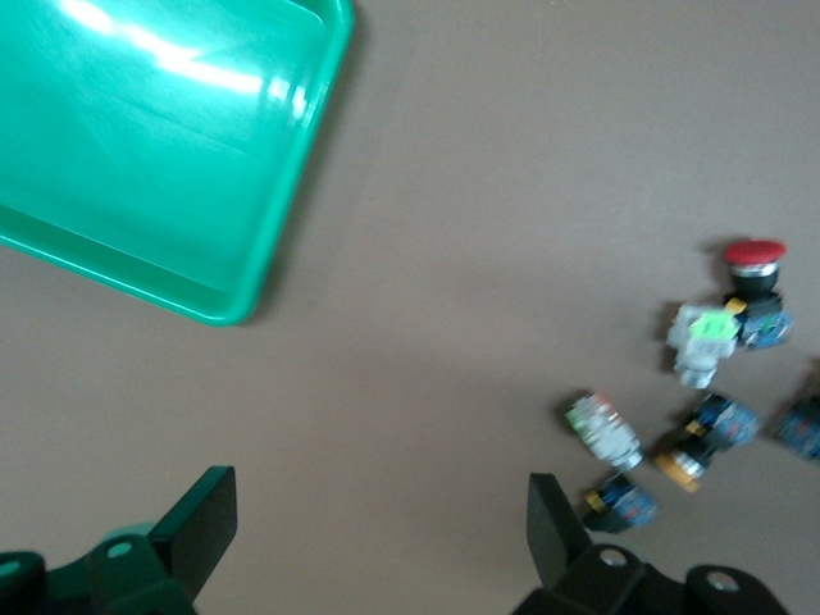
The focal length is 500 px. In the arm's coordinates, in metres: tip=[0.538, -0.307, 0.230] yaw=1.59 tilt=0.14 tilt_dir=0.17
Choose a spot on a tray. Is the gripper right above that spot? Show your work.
Tray: pixel (160, 118)
Where the gripper would land: (394, 325)
Error right in the picture: about -0.162 m
Error up in the picture: about 0.159 m
Picture right, in the arm's axes = (cos(yaw), sin(yaw)) = (cos(1.59), sin(1.59)) = (-0.019, 1.000)
Picture up, in the arm's axes = (-sin(yaw), cos(yaw)) = (-1.000, -0.019)
Move = error right * picture right + error up * picture up = -0.162 * (-0.019, 1.000) + 0.159 * (-1.000, -0.019) = (-0.156, -0.165) m
New position = tip + move = (0.538, -0.307) + (-0.156, -0.165) = (0.382, -0.472) m
Length of the move = sqrt((-0.156)^2 + (-0.165)^2) = 0.227 m
Lined up (within 0.02 m)? 0.227 >= 0.02, so no
